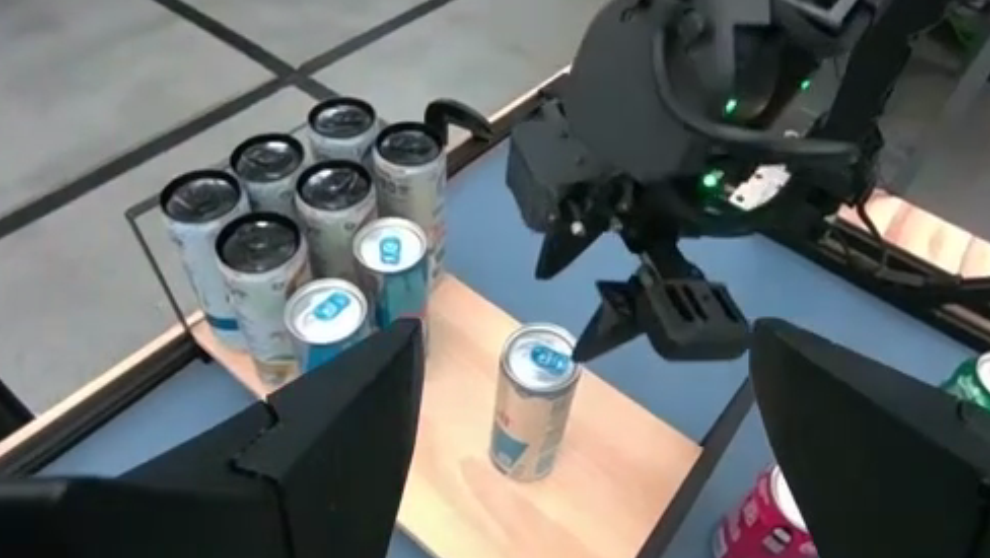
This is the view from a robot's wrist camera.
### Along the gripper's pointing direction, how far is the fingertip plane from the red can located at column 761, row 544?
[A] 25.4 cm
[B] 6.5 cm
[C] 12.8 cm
[A] 25.4 cm

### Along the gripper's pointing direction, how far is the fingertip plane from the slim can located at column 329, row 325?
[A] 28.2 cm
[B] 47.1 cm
[A] 28.2 cm

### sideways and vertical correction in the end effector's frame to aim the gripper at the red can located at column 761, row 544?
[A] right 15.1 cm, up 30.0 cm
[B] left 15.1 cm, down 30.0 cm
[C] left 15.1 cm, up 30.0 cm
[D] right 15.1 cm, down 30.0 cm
[D] right 15.1 cm, down 30.0 cm

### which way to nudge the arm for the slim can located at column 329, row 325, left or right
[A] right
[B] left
[B] left

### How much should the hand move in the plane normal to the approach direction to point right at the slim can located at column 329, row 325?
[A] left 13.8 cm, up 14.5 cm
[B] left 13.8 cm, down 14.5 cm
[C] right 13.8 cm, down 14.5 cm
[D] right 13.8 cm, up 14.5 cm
[B] left 13.8 cm, down 14.5 cm

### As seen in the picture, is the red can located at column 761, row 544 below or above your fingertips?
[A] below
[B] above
[A] below

